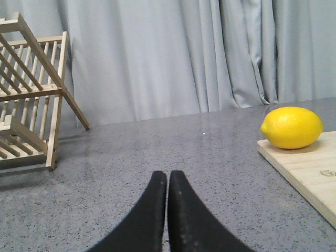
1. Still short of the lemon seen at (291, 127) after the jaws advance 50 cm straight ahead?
no
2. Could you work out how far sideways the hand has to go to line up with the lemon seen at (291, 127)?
Just about 0.180 m to the right.
